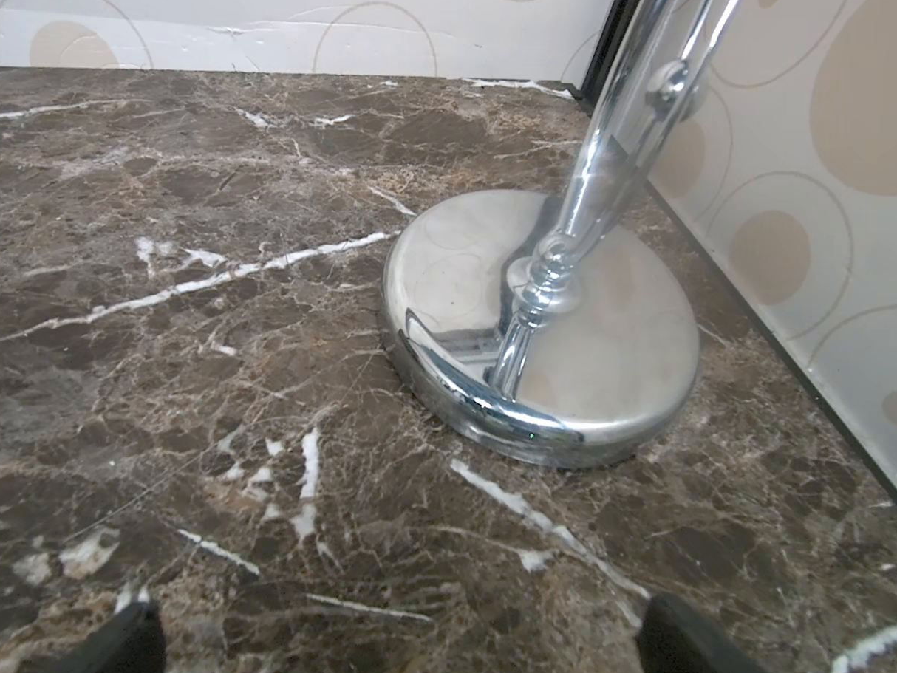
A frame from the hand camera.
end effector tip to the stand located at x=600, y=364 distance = 14 cm
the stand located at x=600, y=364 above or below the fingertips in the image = above
